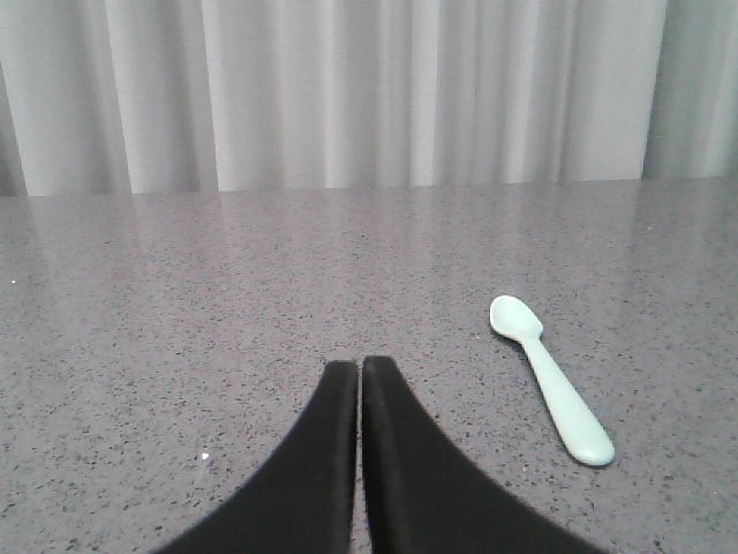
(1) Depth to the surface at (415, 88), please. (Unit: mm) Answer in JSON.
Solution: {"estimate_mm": 736}
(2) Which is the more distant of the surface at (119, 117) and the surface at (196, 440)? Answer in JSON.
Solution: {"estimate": "surface at (119, 117)"}
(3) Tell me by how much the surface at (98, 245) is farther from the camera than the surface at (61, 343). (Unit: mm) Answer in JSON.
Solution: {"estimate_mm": 183}
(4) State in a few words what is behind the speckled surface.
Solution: A pale, vertically ridged backdrop
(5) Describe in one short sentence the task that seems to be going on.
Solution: The gripper seems to be approaching a spoon to pick it up.
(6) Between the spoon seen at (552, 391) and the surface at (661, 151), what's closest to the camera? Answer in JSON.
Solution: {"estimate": "spoon seen at (552, 391)"}
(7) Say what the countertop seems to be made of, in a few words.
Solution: Speckled stone, possibly granite
